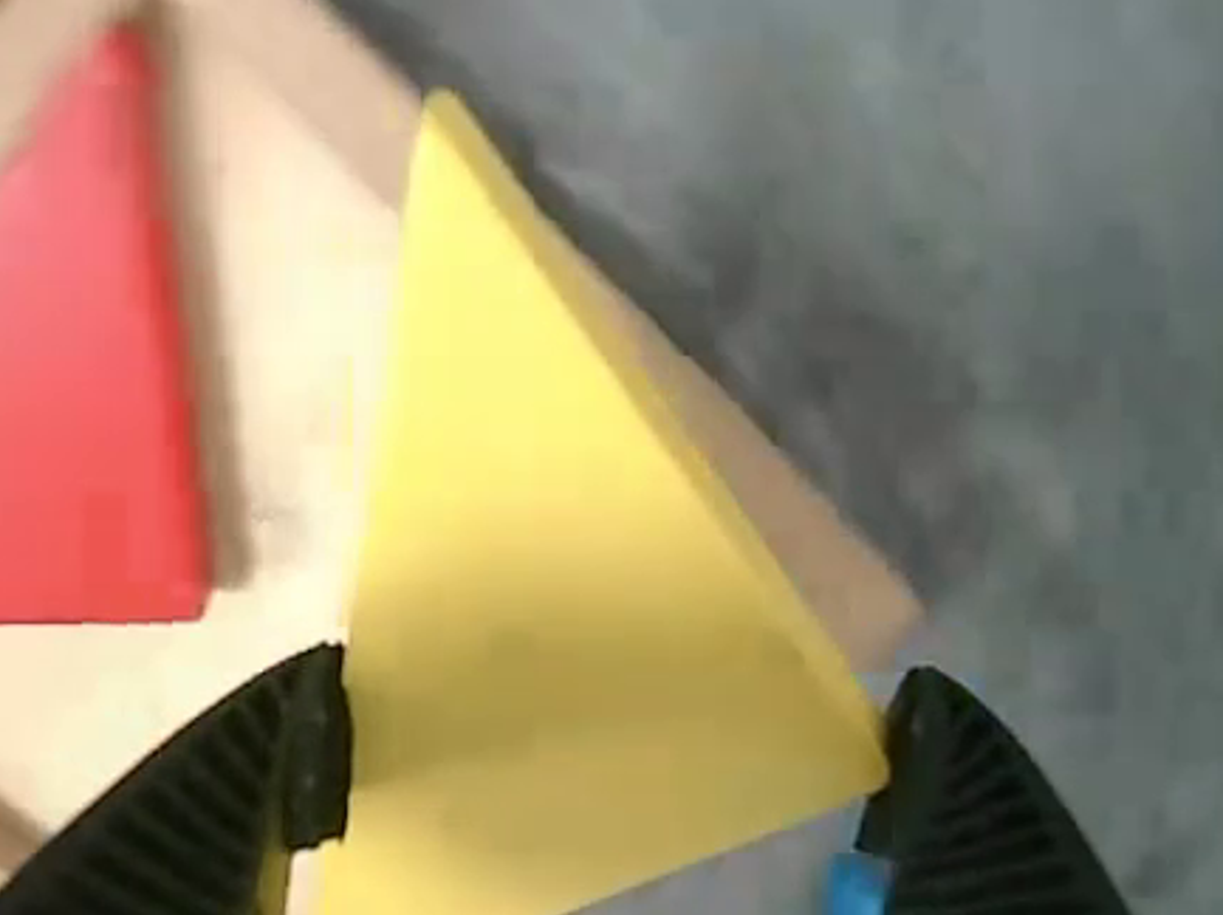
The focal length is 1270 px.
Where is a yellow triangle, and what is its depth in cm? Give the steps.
Position in the image: (597, 690)
Opposite edges: (362, 548), (799, 601)
Span in pixels = √((799 − 362)² + (601 − 548)²) = 440 px
True span ≈ 4.0 cm
Distance = focal length × true span ÷ span in pixels = 1270 × 4.0 ÷ 440 = 11.5 cm
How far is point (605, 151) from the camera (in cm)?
14.5
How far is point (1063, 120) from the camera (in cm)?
14.5
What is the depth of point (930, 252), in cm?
15.1
